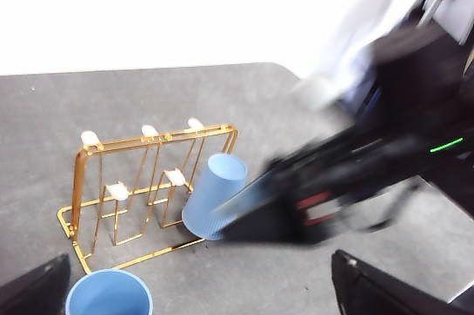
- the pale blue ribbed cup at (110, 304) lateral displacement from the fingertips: 104mm to the left.
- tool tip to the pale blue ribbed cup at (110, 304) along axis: 257mm.
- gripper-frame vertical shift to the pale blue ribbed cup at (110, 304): 211mm down.
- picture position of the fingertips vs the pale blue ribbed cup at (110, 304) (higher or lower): Higher.
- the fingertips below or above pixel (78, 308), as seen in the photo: Above.
